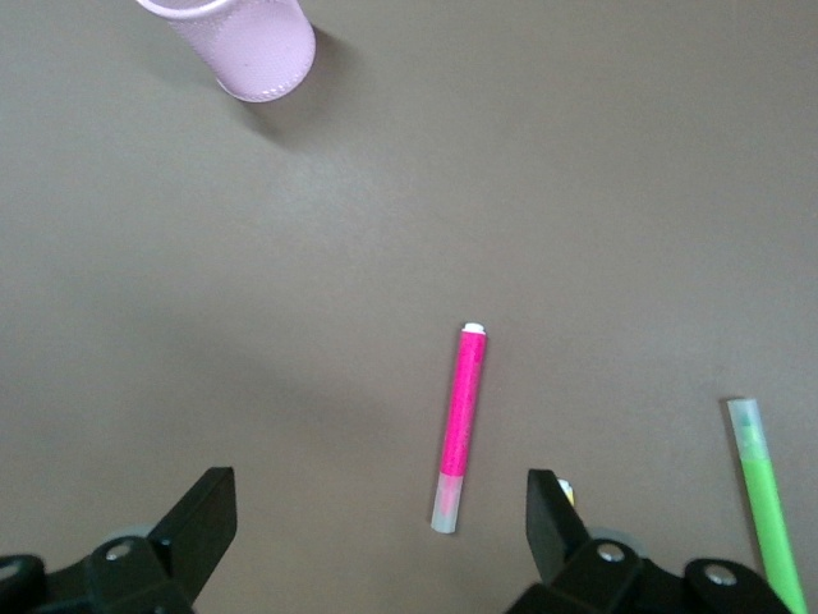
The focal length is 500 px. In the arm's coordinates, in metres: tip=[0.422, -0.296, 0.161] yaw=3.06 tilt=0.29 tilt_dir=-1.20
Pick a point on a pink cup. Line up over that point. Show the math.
Pink cup: pixel (243, 46)
Where the gripper would land: (431, 449)
Offset right in the picture ≈ -0.102 m
Offset up in the picture ≈ 0.249 m
Picture right, in the arm's axes = (cos(yaw), sin(yaw)) = (cos(3.06), sin(3.06)) = (-0.997, 0.082)
Picture up, in the arm's axes = (-sin(yaw), cos(yaw)) = (-0.082, -0.997)
Move = offset right × picture right + offset up × picture up = -0.102 × (-0.997, 0.082) + 0.249 × (-0.082, -0.997) = (0.081, -0.257) m
Goal = tip + move = (0.422, -0.296) + (0.081, -0.257) = (0.503, -0.553) m
Length of the move = √(0.081² + (-0.257)²) = 0.269 m
Lined up before the move (within 0.02 m)? 0.269 ≥ 0.02, so no
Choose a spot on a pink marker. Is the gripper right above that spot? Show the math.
Pink marker: pixel (459, 422)
Where the gripper would land: (431, 449)
Offset right in the picture ≈ 0.020 m
Offset up in the picture ≈ 0.017 m
Picture right, in the arm's axes = (cos(yaw), sin(yaw)) = (cos(3.06), sin(3.06)) = (-0.997, 0.082)
Picture up, in the arm's axes = (-sin(yaw), cos(yaw)) = (-0.082, -0.997)
Move = offset right × picture right + offset up × picture up = 0.020 × (-0.997, 0.082) + 0.017 × (-0.082, -0.997) = (-0.021, -0.015) m
Goal = tip + move = (0.422, -0.296) + (-0.021, -0.015) = (0.401, -0.311) m
Length of the move = √((-0.021)² + (-0.015)²) = 0.026 m
Lined up (within 0.02 m)? 0.026 ≥ 0.02, so no
